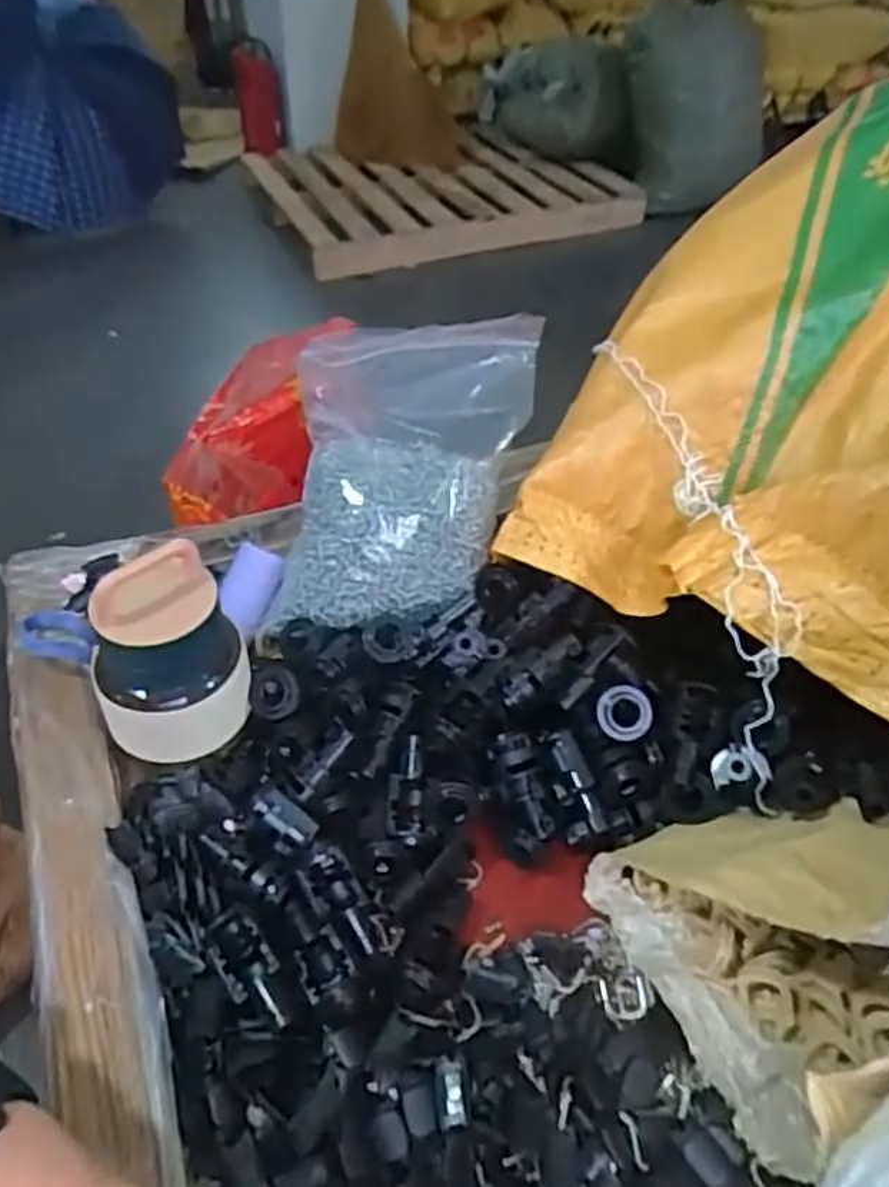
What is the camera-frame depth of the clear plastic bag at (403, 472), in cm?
48.3
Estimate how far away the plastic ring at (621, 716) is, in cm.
41.3
